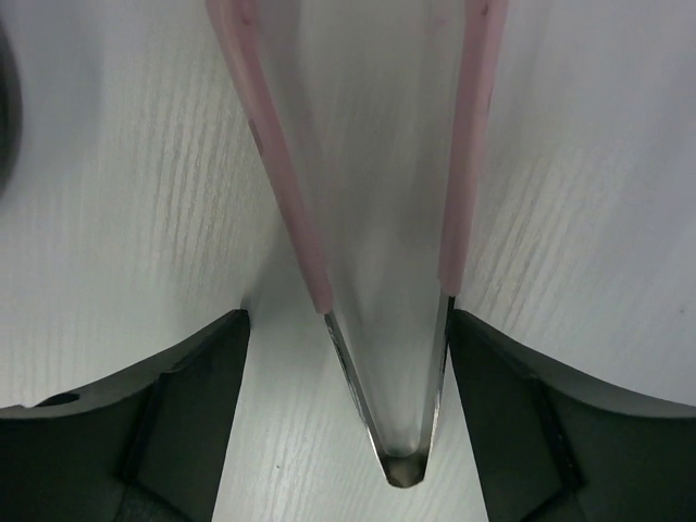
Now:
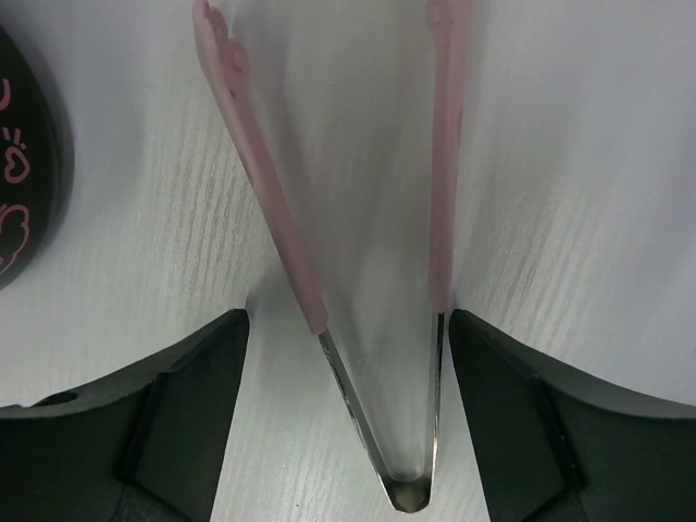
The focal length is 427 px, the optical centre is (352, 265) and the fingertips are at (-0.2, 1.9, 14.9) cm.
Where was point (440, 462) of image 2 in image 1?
[437, 438]
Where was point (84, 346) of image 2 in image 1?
[54, 321]
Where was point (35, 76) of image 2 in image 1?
out of view
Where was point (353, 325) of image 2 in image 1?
[355, 301]
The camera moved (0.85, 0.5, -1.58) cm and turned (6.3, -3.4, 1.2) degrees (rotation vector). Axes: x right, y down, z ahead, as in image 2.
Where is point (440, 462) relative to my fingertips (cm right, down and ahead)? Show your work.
Same point in image 1: (437, 438)
Lens distortion: small
Without the rotation = (437, 438) rotated by (-6.3, 3.4, -1.2) degrees = (473, 496)
Shift in y = 496 - 462 = 34 px
Pixels from centre = 496 - 265 = 231 px
Depth = (focal length * move down - pixels from centre * move ahead) / shift = (427 * 0.5 - 231 * (-1.58)) / 34 = (213.5 - (-364.98)) / 34 = 578.48 / 34 = 17.0 cm
Right of the camera = (x - centre x) * depth / focal length = (440 - 352) * 17.0 / 427 = 3.5 cm
Down from the camera = (y - centre y) * depth / focal length = (462 - 265) * 17.0 / 427 = 7.8 cm
Offset = (right, down, depth) - fingertips = (3.5, 7.8, 17.0) - (-0.2, 1.9, 14.9) = (3.7, 5.9, 2.1) cm
If I closed now, would that point be between the fingertips? no
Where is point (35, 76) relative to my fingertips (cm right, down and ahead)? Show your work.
Same point in image 1: out of view, so can't triangulate
Estimated depth ≈ 13.3 cm
Right of the camera ≈ -10.0 cm
Down from the camera ≈ -6.0 cm
Offset = (right, down, depth) - fingertips = (-10.0, -6.0, 13.3) - (-0.2, 1.9, 14.9) = (-9.8, -7.9, -1.6) cm
If I closed now, would that point be between the fingertips? no
